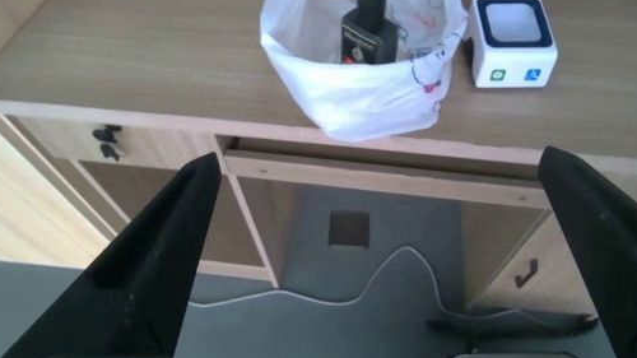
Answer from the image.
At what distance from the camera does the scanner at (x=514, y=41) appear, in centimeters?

Maybe 51.3 cm.

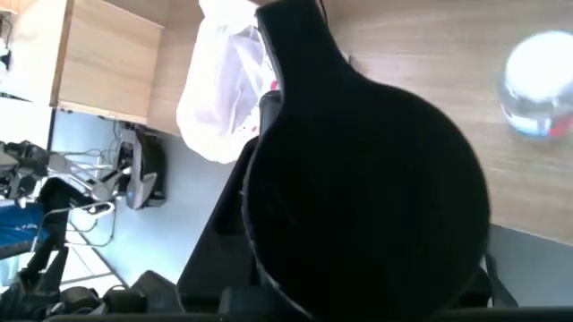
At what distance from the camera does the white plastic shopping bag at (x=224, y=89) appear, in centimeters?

Maybe 67.3 cm.

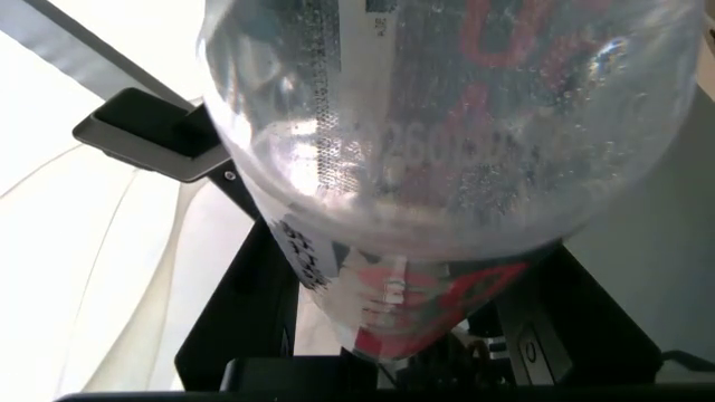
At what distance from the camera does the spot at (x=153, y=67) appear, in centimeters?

Maybe 132.9 cm.

